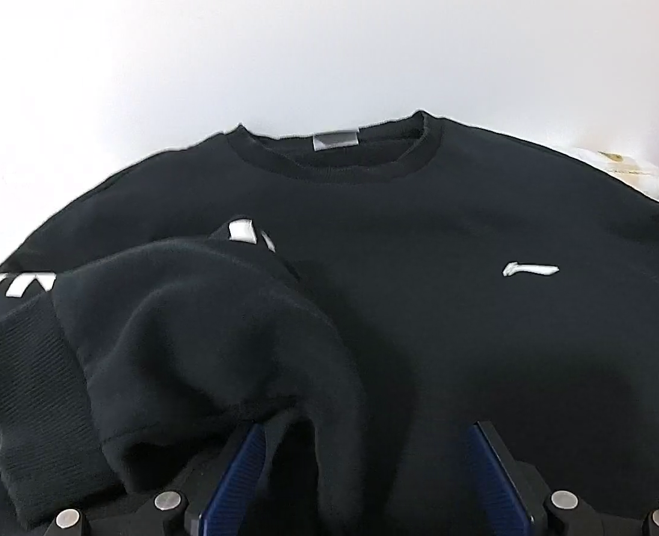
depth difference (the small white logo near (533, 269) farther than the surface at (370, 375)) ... 0.049 meters
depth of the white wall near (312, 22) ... 0.270 meters
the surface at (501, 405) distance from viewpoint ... 0.140 meters
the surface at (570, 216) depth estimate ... 0.245 meters
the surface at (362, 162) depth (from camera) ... 0.289 meters
